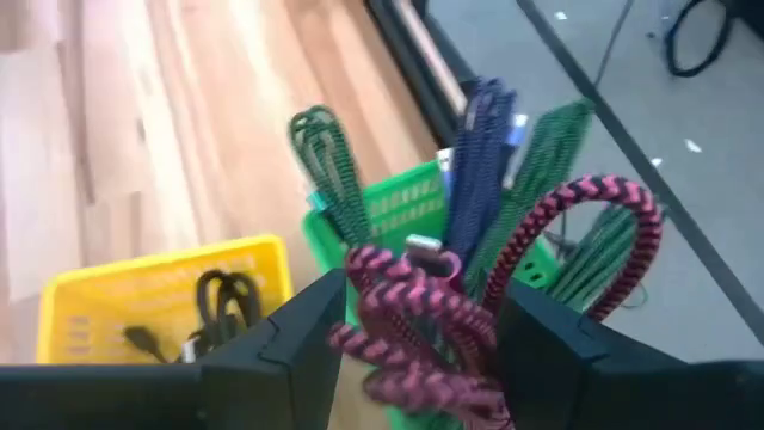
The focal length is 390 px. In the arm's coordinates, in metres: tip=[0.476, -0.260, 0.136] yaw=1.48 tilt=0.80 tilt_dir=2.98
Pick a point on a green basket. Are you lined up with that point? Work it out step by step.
Green basket: pixel (394, 209)
Going straight down, the gripper lands at: (380, 346)
Offset right in the image ≈ 0.005 m
Offset up in the image ≈ 0.074 m
Image right, in the arm's axes = (cos(yaw), sin(yaw)) = (cos(1.48), sin(1.48)) = (0.091, 0.996)
Image up, in the arm's axes = (-sin(yaw), cos(yaw)) = (-0.996, 0.091)
Move = offset right × image right + offset up × image up = 0.005 × (0.091, 0.996) + 0.074 × (-0.996, 0.091) = (-0.073, 0.012) m
Target = tip + move = (0.476, -0.260) + (-0.073, 0.012) = (0.403, -0.248) m
Distance to move = √((-0.073)² + 0.012²) = 0.074 m
Lined up (within 0.02 m)? 0.074 ≥ 0.02, so no
